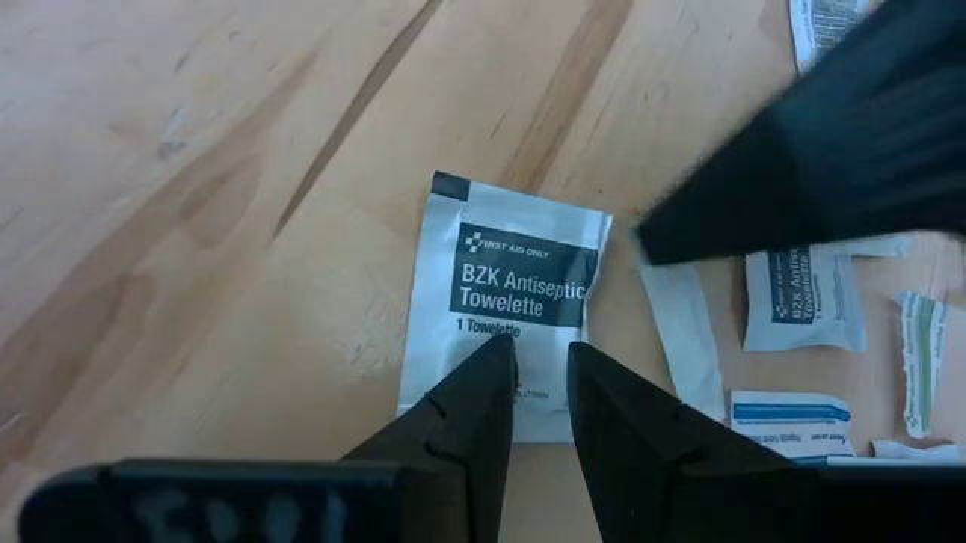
Looking at the image, does the thin white packet at [924, 314] sit to the right of the end effector? (Y/N) Answer: Y
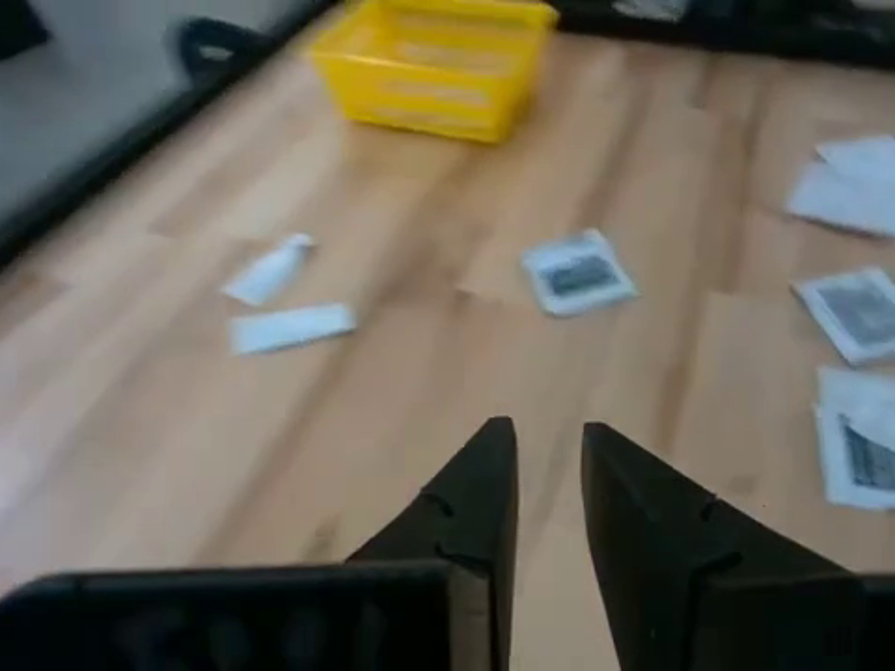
Looking at the image, does the yellow tray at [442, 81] sit to the right of the end effector? (Y/N) Answer: N
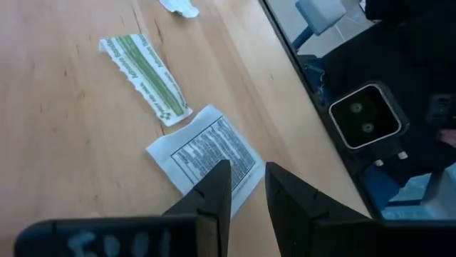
Looking at the image, does the white printed paper packet at [129, 48] sit to the right of the end effector? (Y/N) Answer: N
